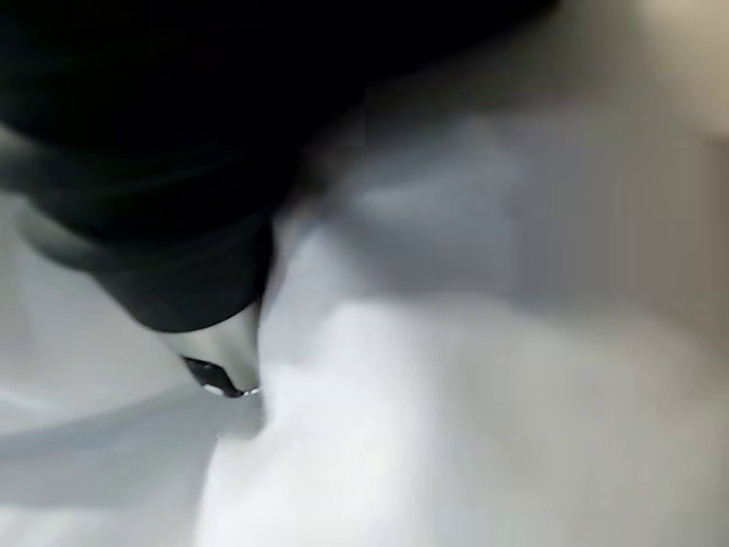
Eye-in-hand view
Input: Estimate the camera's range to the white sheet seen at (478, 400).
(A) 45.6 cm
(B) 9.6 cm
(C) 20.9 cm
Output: B
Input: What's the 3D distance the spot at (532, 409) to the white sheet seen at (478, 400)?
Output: 1.4 cm.
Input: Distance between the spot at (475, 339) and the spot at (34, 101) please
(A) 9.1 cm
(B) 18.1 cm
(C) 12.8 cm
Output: C
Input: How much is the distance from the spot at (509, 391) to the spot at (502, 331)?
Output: 1.6 cm.
